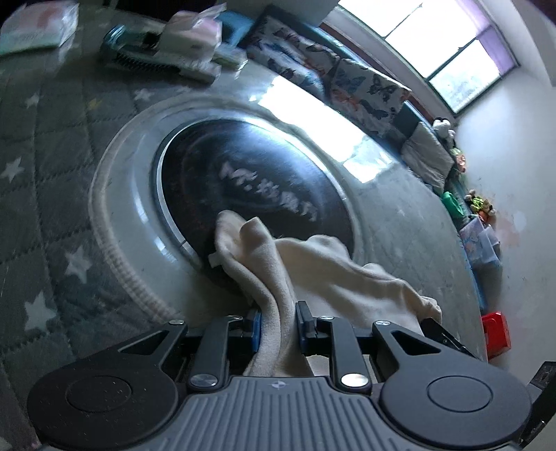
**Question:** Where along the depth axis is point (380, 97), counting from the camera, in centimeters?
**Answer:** The depth is 163.2 cm.

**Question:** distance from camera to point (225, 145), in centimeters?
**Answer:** Around 25.7 cm.

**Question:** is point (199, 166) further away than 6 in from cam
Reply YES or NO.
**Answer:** YES

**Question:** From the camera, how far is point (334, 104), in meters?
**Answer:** I'd say 1.592 m.

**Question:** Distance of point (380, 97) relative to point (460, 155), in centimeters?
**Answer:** 128.8 cm

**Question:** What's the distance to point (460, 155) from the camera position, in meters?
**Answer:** Close to 2.150 m.

